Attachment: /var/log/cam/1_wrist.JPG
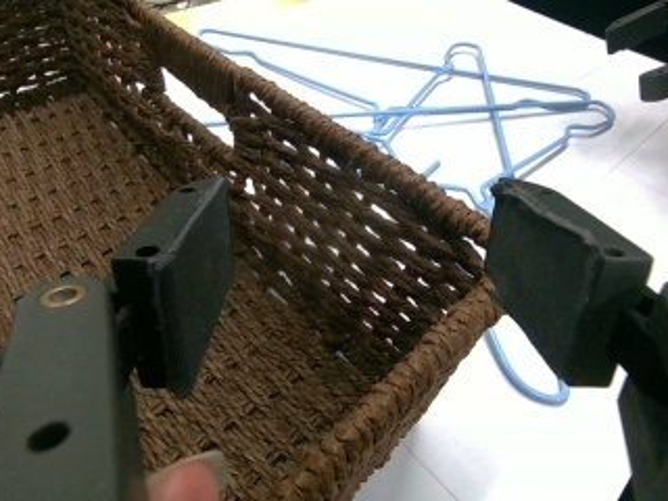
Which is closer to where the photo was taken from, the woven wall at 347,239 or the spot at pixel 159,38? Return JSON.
{"estimate": "woven wall at 347,239"}
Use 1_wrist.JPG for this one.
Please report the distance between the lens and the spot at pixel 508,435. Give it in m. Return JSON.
{"estimate_m": 0.215}
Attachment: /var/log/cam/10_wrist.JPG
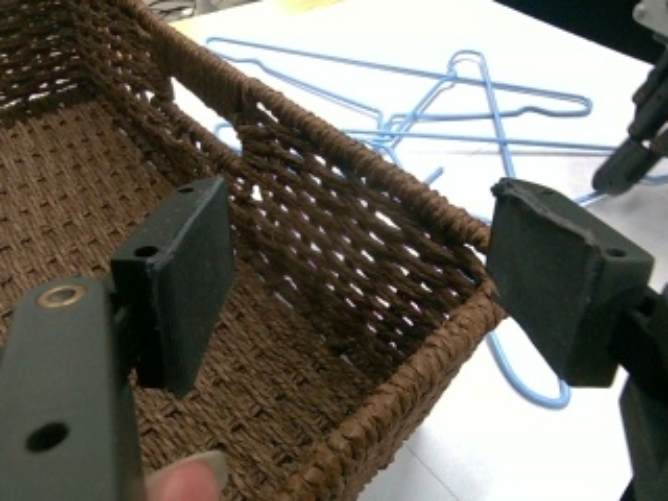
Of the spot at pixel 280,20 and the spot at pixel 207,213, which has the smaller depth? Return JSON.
{"estimate": "spot at pixel 207,213"}
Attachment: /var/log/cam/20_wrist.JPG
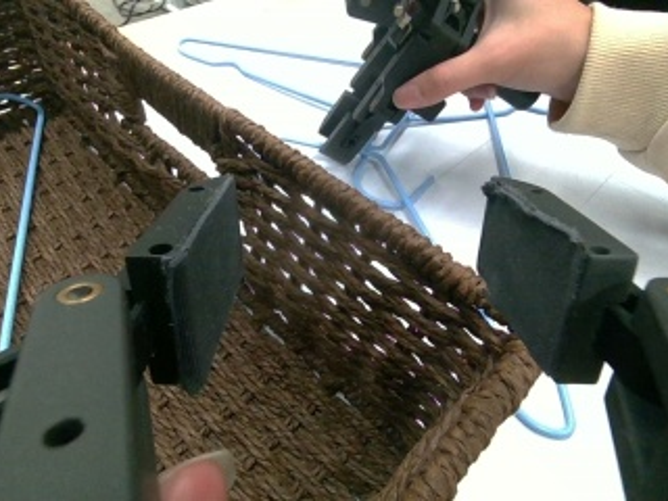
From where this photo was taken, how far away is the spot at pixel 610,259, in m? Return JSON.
{"estimate_m": 0.077}
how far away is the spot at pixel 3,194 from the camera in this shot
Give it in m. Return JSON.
{"estimate_m": 0.285}
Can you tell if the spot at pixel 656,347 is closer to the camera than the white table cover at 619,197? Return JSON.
{"estimate": true}
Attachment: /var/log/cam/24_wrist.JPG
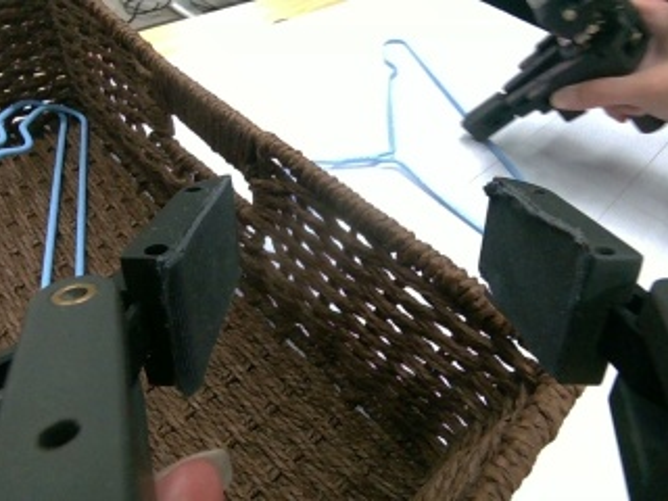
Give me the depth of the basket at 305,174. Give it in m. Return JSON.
{"estimate_m": 0.181}
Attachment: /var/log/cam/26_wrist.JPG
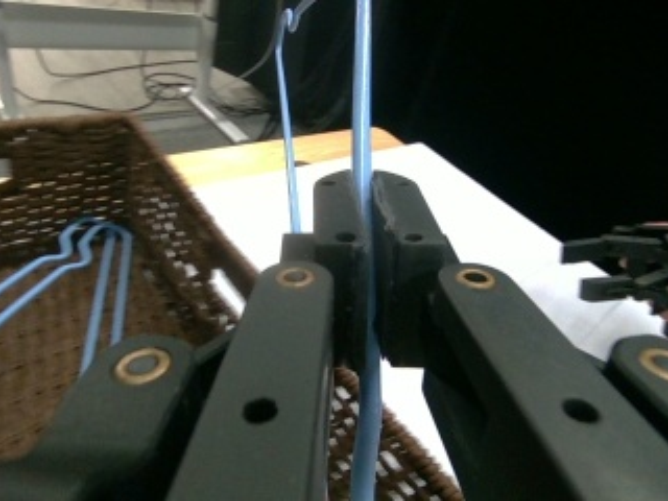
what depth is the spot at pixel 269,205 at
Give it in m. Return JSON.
{"estimate_m": 0.530}
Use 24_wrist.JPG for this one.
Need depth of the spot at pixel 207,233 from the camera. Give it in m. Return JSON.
{"estimate_m": 0.090}
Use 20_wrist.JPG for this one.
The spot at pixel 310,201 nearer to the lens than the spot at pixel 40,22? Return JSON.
{"estimate": true}
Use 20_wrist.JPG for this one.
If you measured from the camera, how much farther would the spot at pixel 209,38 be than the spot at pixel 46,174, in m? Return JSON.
{"estimate_m": 0.152}
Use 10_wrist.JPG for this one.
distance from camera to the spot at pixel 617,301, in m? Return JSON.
{"estimate_m": 0.078}
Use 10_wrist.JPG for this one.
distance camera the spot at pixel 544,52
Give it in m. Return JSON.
{"estimate_m": 0.527}
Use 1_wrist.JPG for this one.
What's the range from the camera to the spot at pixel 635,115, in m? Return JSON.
{"estimate_m": 0.434}
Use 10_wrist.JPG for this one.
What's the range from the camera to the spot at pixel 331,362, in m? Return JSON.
{"estimate_m": 0.236}
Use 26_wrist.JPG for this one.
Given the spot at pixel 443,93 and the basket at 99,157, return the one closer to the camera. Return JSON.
{"estimate": "basket at 99,157"}
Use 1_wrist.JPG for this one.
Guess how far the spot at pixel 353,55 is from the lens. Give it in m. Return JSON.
{"estimate_m": 0.462}
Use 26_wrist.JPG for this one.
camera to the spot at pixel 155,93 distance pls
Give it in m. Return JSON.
{"estimate_m": 1.973}
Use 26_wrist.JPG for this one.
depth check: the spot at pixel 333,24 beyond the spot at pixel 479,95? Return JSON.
{"estimate": true}
